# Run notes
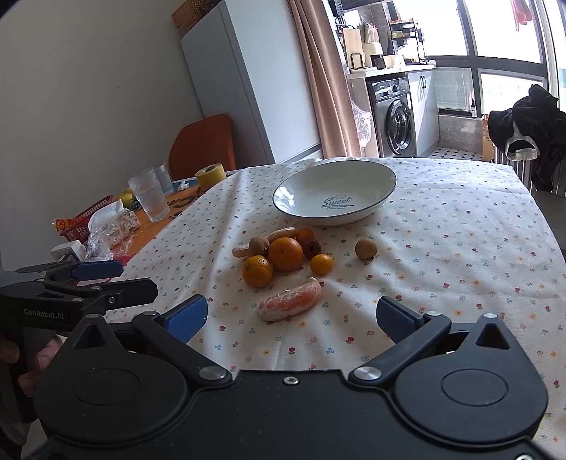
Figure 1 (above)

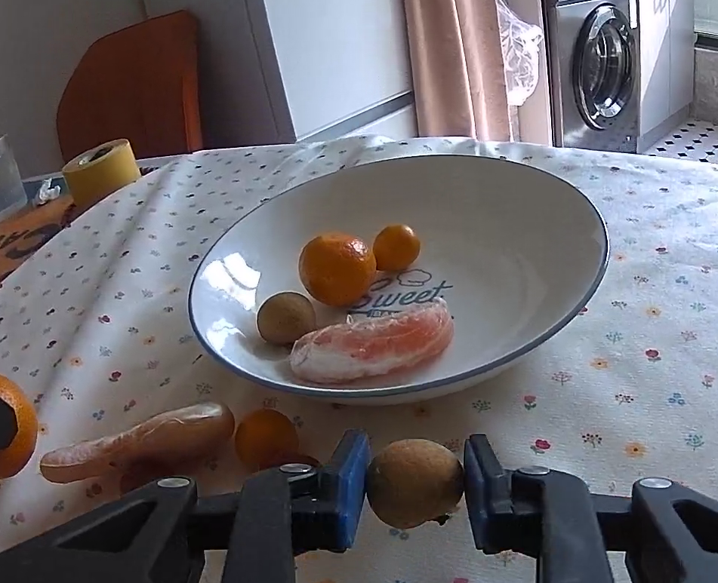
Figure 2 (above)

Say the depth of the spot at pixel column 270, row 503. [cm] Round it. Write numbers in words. Eight centimetres.
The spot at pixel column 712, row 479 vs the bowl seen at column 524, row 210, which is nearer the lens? The spot at pixel column 712, row 479.
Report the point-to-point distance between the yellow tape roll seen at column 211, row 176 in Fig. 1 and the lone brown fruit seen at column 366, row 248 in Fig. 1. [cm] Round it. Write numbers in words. Fifty-one centimetres.
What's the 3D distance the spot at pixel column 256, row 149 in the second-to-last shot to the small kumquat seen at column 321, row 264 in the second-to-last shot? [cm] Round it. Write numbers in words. One hundred two centimetres.
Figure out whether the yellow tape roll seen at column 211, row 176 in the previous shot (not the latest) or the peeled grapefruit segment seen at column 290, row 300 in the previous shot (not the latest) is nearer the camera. The peeled grapefruit segment.
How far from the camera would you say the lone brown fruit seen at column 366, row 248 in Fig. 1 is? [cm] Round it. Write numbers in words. Thirty-one centimetres.
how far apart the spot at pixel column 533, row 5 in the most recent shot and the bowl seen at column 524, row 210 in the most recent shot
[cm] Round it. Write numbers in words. One hundred thirty-four centimetres.
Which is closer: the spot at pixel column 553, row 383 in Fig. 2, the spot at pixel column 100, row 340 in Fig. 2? The spot at pixel column 553, row 383 in Fig. 2.
